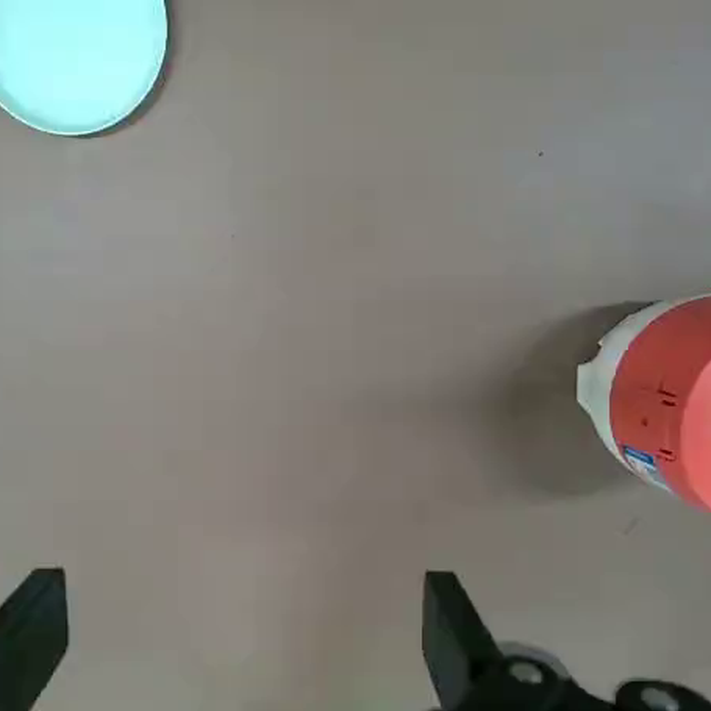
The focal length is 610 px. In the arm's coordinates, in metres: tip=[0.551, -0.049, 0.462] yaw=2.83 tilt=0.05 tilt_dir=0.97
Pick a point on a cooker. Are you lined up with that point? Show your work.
Cooker: at (699, 410)
Spot straight below the gripper: (287, 352)
Gap right in the picture ≈ 0.299 m
Gap up in the picture ≈ -0.018 m
Picture right, in the arm's axes = (cos(yaw), sin(yaw)) = (cos(2.83), sin(2.83)) = (-0.952, 0.307)
Picture up, in the arm's axes = (-sin(yaw), cos(yaw)) = (-0.307, -0.952)
Move = gap right × picture right + gap up × picture up = 0.299 × (-0.952, 0.307) + (-0.018) × (-0.307, -0.952) = (-0.279, 0.109) m
Goal = tip + move = (0.551, -0.049) + (-0.279, 0.109) = (0.272, 0.060) m
Distance to move = √((-0.279)² + 0.109²) = 0.300 m
Lined up (within 0.02 m)? 0.300 ≥ 0.02, so no
